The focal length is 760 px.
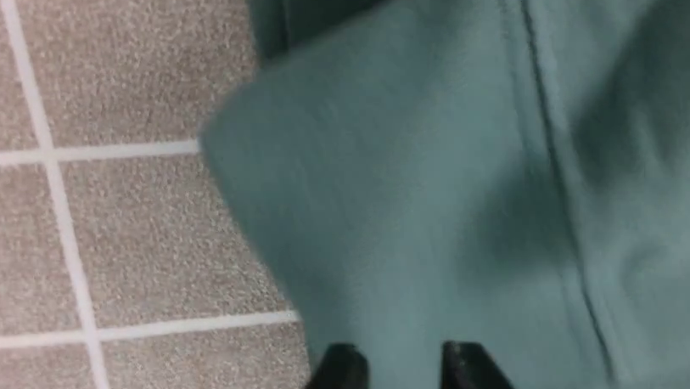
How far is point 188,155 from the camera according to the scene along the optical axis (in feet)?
0.496

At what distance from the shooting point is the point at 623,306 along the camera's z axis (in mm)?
166

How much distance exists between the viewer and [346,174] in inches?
6.03

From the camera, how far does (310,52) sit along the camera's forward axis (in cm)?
14.5

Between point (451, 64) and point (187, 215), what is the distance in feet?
0.197

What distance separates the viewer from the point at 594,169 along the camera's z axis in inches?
6.15

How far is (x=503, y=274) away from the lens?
0.540 ft

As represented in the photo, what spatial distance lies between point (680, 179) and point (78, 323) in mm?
128

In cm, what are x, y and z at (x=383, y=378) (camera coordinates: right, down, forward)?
(0.8, 4.0, 16.8)

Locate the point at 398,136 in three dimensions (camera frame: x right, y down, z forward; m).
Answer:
(0.011, -0.012, 0.151)

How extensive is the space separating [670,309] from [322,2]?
102 mm

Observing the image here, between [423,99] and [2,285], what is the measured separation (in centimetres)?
9.3

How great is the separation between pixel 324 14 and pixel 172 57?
29 mm

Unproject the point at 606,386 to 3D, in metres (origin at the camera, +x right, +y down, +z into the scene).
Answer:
(0.062, 0.045, 0.177)

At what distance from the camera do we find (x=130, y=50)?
14.5cm

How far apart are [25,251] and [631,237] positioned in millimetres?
124

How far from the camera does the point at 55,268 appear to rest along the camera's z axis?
159 mm

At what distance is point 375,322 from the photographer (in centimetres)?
16.3
